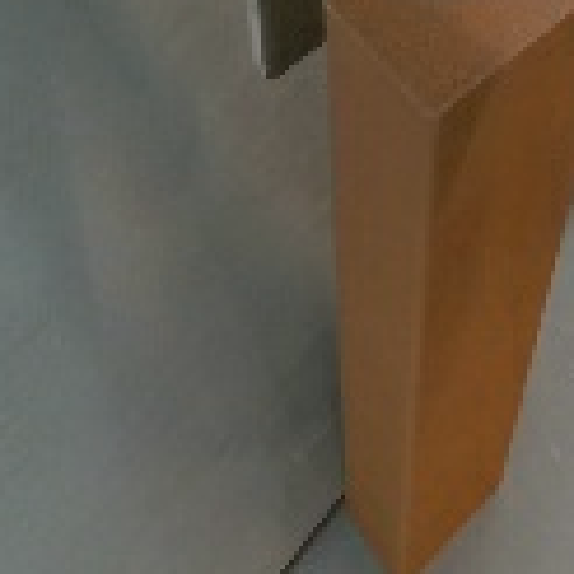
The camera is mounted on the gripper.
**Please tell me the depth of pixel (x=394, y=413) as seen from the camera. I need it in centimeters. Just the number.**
17.0

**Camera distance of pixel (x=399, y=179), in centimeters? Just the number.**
12.3

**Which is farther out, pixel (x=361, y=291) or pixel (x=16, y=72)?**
pixel (x=16, y=72)

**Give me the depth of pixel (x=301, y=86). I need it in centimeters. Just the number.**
22.7

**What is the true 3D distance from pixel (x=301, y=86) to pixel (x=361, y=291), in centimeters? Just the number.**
8.6

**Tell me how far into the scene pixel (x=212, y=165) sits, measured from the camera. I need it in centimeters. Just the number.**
21.4

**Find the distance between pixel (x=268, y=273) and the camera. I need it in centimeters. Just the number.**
22.2

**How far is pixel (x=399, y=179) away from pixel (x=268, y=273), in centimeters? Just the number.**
10.2

